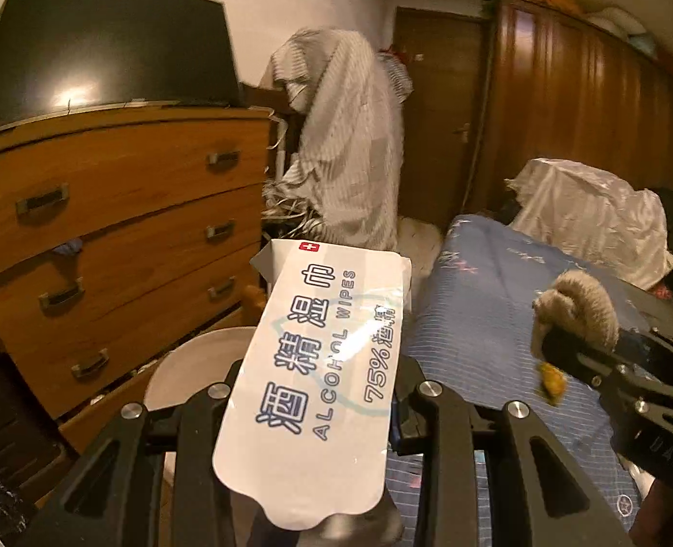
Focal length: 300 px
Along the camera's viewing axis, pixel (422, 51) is 2.04 metres out.
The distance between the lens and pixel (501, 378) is 0.40 metres.
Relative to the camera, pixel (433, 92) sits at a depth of 2.17 metres.
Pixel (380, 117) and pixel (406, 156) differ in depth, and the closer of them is pixel (380, 117).
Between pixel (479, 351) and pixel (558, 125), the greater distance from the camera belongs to pixel (558, 125).
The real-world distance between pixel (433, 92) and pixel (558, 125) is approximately 1.15 metres.
